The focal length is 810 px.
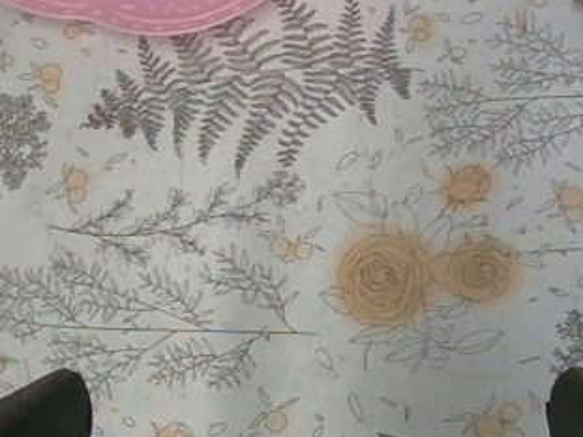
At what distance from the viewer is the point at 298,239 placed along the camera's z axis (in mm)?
365

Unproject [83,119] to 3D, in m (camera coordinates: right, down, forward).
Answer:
(-0.100, -0.047, 0.401)

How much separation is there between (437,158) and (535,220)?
51mm

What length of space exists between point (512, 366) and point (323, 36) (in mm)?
178

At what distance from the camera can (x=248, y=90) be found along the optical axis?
39.1cm

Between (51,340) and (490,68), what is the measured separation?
235 mm

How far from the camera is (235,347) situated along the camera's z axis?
354mm

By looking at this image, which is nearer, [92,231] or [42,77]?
[92,231]

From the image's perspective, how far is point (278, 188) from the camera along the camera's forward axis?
0.374 m

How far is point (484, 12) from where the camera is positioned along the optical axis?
15.13 inches

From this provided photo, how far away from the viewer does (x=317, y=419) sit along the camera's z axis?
1.110ft

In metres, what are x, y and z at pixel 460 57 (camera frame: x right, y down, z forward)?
(0.078, -0.074, 0.380)

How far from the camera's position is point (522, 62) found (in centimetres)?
37.4

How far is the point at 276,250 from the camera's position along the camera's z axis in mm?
364

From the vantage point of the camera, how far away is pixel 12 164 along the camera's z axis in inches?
15.74

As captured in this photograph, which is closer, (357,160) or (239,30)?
(357,160)

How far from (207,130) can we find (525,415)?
7.61 inches

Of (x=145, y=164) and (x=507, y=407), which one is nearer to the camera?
(x=507, y=407)

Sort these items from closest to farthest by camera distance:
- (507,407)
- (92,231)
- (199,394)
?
(507,407), (199,394), (92,231)

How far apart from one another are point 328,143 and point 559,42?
11.5 centimetres

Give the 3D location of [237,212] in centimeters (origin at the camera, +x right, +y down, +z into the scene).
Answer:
(-2.5, -0.2, 37.3)

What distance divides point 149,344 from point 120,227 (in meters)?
0.057

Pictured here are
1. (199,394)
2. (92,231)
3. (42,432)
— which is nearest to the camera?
(42,432)
